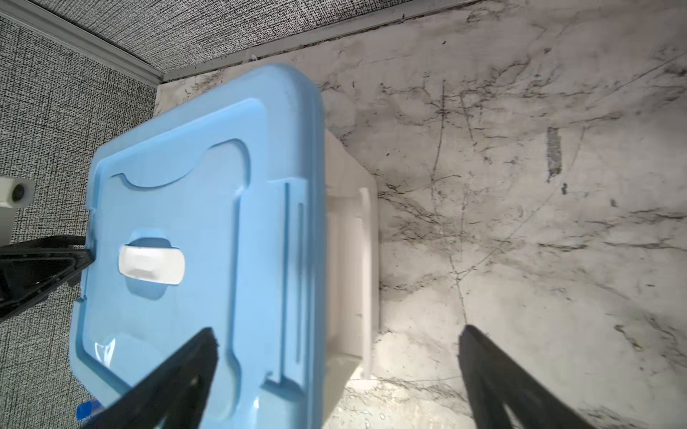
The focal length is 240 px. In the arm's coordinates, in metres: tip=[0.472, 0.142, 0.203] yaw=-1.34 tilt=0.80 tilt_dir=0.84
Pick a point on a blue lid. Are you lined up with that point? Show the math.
Blue lid: at (193, 222)
Going straight down, the gripper lands at: (420, 282)
Offset right in the image ≈ -0.116 m
Offset up in the image ≈ 0.050 m
Image right, in the arm's axes = (cos(yaw), sin(yaw)) = (cos(-1.34), sin(-1.34)) = (0.229, -0.973)
Image up, in the arm's axes = (-sin(yaw), cos(yaw)) = (0.973, 0.229)
Move = offset right × image right + offset up × image up = -0.116 × (0.229, -0.973) + 0.050 × (0.973, 0.229) = (0.022, 0.124) m
Goal = tip + move = (0.472, 0.142) + (0.022, 0.124) = (0.494, 0.266) m
Length of the move = √(0.022² + 0.124²) = 0.126 m
Lined up (within 0.02 m)? 0.126 ≥ 0.02, so no
